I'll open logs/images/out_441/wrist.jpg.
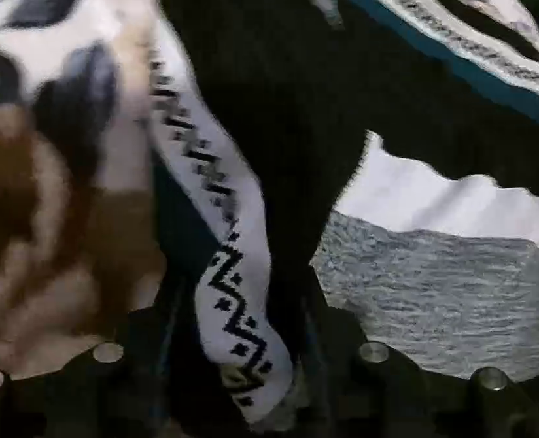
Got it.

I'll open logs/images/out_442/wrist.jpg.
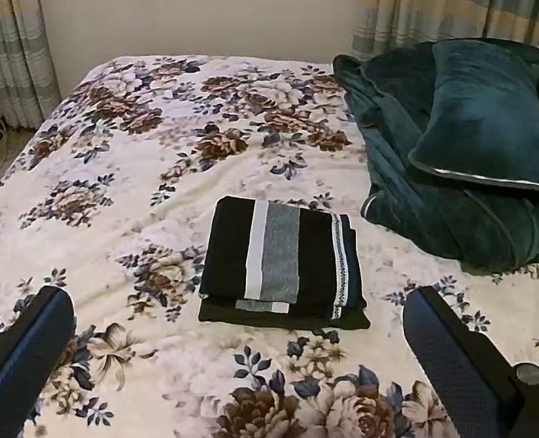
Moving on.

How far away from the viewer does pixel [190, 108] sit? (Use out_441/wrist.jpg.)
124 millimeters

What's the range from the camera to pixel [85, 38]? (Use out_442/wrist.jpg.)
1595 millimeters

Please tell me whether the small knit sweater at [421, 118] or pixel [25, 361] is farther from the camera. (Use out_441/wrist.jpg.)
The small knit sweater at [421, 118]

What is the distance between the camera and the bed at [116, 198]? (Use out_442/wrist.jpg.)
888 millimeters

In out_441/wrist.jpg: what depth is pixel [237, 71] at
132 millimeters

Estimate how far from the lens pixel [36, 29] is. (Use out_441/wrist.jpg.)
109 millimeters

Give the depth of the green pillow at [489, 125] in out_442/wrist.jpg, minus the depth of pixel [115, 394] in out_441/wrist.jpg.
699 millimeters

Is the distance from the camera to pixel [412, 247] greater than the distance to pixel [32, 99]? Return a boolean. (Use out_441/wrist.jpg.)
True

